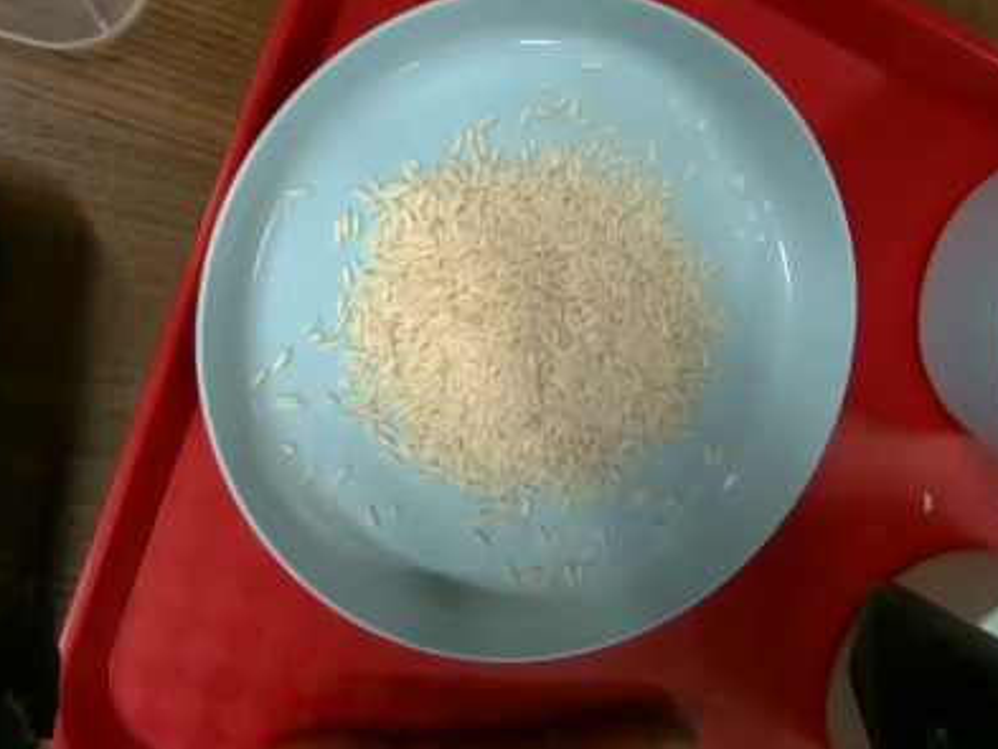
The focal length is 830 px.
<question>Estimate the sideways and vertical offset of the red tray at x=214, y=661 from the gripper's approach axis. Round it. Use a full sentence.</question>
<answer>Aligning the claw with the red tray at x=214, y=661 in gripper coordinates takes 7 cm to the left and 12 cm down.</answer>
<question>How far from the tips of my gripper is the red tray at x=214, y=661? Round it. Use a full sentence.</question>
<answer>The distance from the fingertips to the red tray is 17 cm.</answer>
